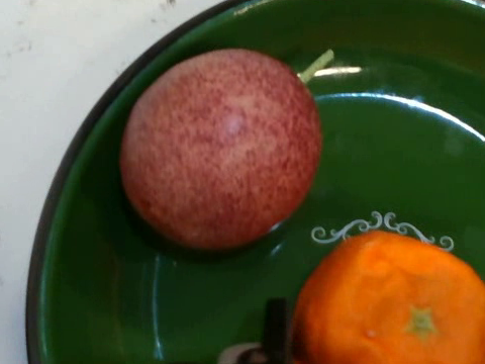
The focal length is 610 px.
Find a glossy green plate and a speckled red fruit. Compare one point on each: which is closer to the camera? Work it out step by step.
Glossy green plate: at (449, 125), depth ≈ 24.1 cm
Speckled red fruit: at (222, 145), depth ≈ 17.4 cm
Compare the depths: 17.4 < 24.1
Closer: speckled red fruit
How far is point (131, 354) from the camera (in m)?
0.206
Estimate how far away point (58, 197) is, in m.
0.194
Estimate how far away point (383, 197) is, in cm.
23.3
